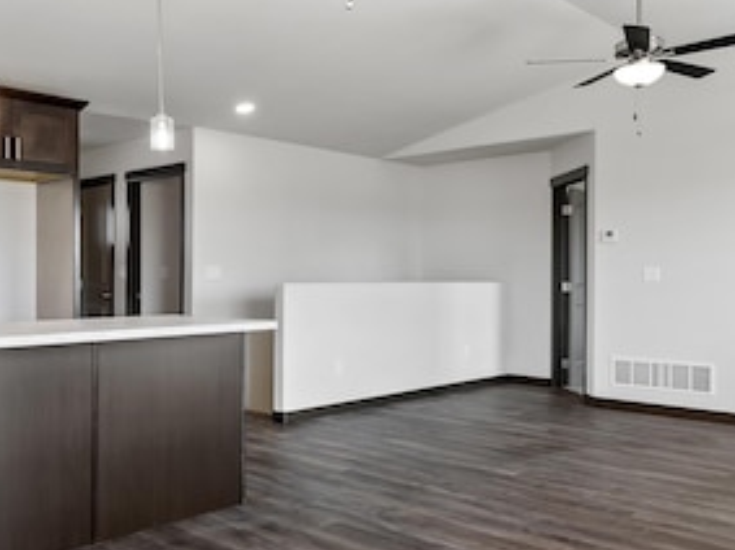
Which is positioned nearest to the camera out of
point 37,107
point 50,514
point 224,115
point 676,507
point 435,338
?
point 50,514

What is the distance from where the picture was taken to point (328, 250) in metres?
7.69

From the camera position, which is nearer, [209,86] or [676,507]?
[676,507]

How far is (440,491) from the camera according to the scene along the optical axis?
406 cm

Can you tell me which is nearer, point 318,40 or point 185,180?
point 318,40

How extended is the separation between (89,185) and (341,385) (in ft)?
11.0

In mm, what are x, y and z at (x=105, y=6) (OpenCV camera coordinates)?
(-1447, -1468, 4104)

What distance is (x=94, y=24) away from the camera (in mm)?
4280

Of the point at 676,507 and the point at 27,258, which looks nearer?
the point at 676,507

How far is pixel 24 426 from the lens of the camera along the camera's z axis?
2.88 m

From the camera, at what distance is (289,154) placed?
7266 millimetres

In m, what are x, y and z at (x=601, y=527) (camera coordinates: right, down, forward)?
(1.03, 1.15, 3.58)

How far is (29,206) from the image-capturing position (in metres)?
5.53

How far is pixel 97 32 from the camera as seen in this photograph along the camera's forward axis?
4.38 m

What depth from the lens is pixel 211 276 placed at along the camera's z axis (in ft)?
21.2

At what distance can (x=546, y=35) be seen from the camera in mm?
5643

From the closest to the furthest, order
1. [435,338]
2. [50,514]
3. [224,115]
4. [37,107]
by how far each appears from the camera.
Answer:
[50,514] → [37,107] → [224,115] → [435,338]

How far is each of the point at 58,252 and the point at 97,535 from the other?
14.6 feet

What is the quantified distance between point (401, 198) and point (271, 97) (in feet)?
9.65

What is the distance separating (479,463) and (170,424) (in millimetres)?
2045

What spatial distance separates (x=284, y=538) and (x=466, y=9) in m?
3.42

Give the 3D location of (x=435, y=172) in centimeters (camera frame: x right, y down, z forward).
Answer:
(71, -115, 889)

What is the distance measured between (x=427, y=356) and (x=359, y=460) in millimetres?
2638
